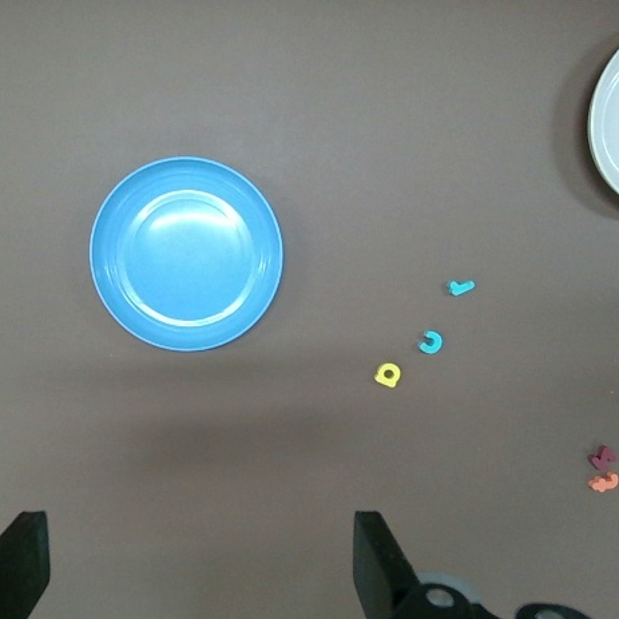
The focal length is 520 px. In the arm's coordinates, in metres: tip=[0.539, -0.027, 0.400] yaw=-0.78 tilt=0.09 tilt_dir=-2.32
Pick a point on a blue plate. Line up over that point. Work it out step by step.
Blue plate: at (185, 248)
Where the gripper would land: (224, 318)
Gap right in the picture ≈ -0.041 m
Gap up in the picture ≈ 0.075 m
Picture right, in the arm's axes = (cos(yaw), sin(yaw)) = (cos(-0.78), sin(-0.78)) = (0.711, -0.703)
Picture up, in the arm's axes = (-sin(yaw), cos(yaw)) = (0.703, 0.711)
Move = gap right * picture right + gap up * picture up = -0.041 * (0.711, -0.703) + 0.075 * (0.703, 0.711) = (0.024, 0.082) m
Goal = tip + move = (0.539, -0.027) + (0.024, 0.082) = (0.563, 0.055) m
Length of the move = sqrt(0.024^2 + 0.082^2) = 0.085 m
Lined up before moving (within 0.02 m)? 0.085 >= 0.02, so no
